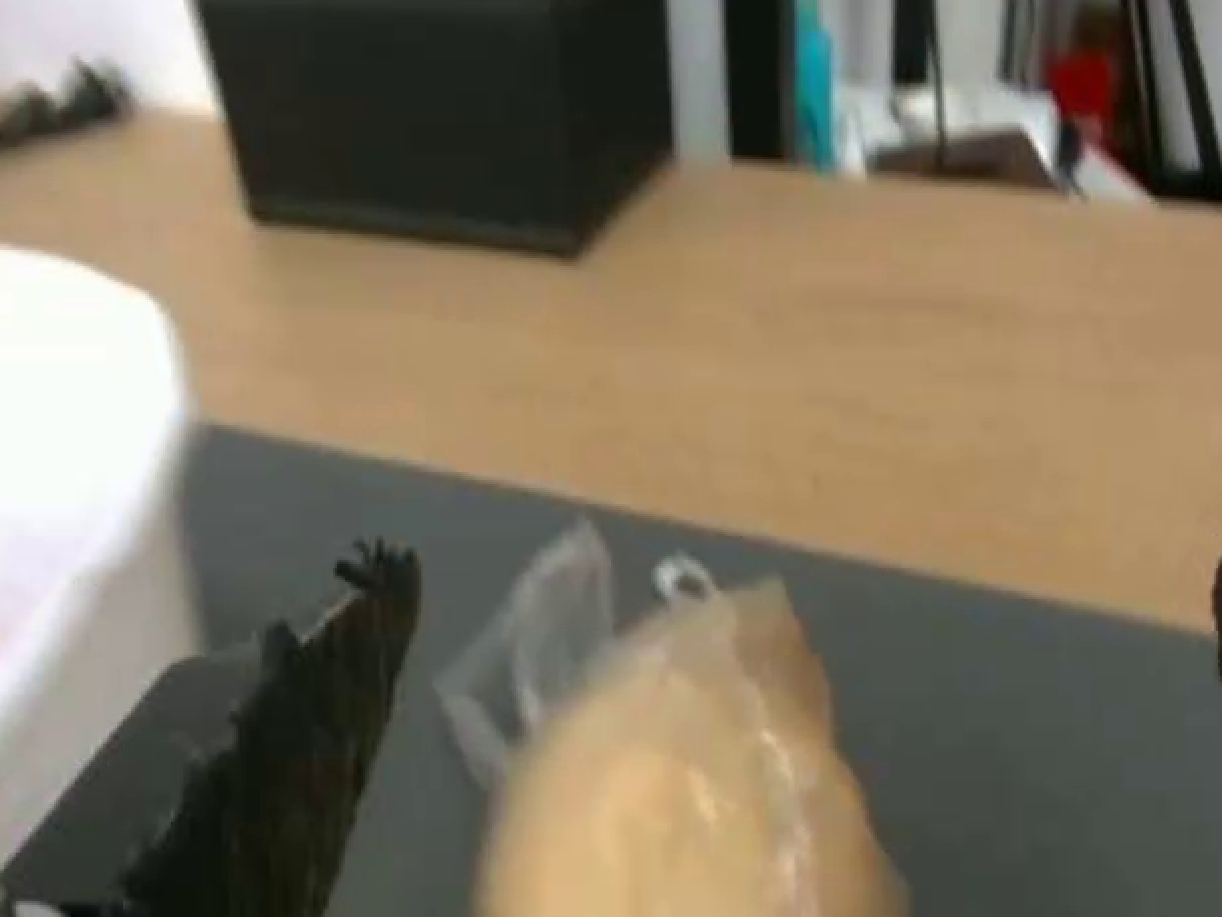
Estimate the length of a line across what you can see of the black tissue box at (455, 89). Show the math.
Actual size: about 22.0 cm
Edge pixels: (221, 99), (667, 80)
Size in pixels = sqrt((667 - 221)^2 + (99 - 80)^2) = 446 px
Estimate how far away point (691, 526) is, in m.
0.285
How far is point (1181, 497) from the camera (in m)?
0.286
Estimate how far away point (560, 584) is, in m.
0.270
